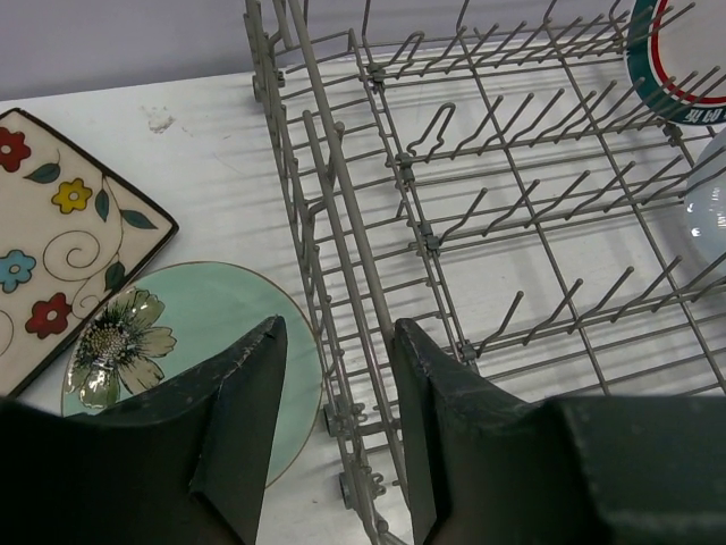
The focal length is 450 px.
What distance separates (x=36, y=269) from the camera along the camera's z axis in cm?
37.9

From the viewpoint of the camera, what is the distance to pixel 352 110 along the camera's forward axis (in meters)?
0.47

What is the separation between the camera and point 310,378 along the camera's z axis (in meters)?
0.37

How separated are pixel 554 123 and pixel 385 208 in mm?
233

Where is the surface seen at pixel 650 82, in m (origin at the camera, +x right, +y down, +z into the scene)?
(0.323, -0.212, 0.480)

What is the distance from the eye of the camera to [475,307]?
41.1 centimetres

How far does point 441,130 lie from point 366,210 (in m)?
0.10

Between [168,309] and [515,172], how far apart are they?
0.35m

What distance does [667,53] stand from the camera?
0.46 meters

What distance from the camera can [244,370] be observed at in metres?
0.10

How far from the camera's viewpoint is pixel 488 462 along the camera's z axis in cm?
5.0

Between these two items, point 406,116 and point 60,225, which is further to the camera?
point 406,116

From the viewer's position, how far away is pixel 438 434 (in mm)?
76

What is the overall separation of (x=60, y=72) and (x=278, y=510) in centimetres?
45.3

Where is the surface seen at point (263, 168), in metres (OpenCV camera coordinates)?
(-0.090, -0.108, 0.444)

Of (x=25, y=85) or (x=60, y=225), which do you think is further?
(x=25, y=85)

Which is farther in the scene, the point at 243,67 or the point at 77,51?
the point at 243,67

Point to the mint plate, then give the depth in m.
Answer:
[193, 351], 0.372 m
